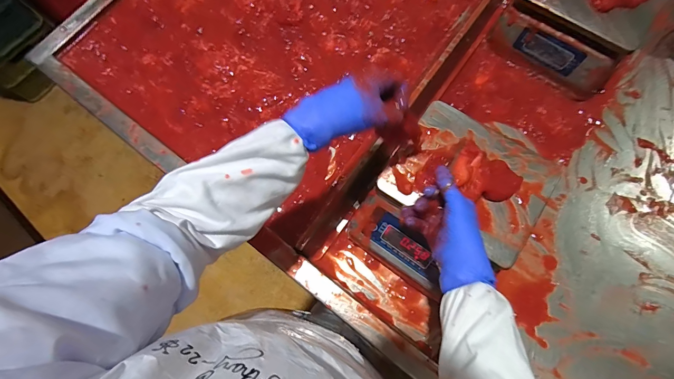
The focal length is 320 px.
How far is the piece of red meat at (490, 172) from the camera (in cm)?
46.7
